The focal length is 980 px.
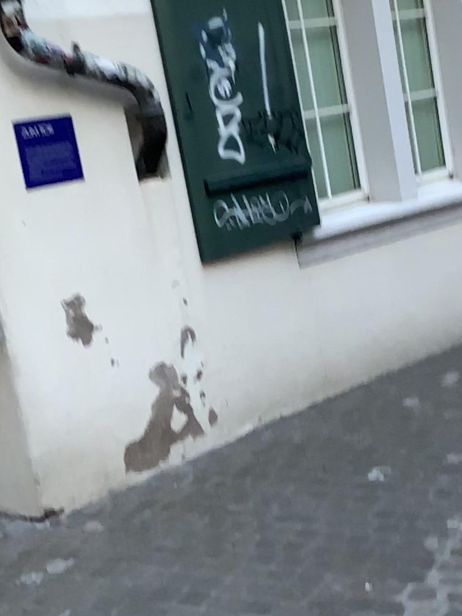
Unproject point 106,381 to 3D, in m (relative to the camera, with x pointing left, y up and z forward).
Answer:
(0.53, -0.31, 4.21)

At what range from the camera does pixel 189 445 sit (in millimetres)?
4525

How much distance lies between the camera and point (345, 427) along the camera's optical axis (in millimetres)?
4490

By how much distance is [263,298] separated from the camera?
480 centimetres

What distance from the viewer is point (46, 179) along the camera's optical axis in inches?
158

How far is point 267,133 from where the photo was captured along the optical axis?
4748mm

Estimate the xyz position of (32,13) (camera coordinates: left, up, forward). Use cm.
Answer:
(81, 121, 394)

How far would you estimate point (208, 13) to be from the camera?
4.52 m

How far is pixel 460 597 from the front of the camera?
112 inches

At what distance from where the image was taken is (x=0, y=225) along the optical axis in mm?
3886

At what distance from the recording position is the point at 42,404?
13.1ft

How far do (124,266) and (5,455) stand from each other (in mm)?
975

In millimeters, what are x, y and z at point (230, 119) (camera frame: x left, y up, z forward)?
(1, 899, 4617)
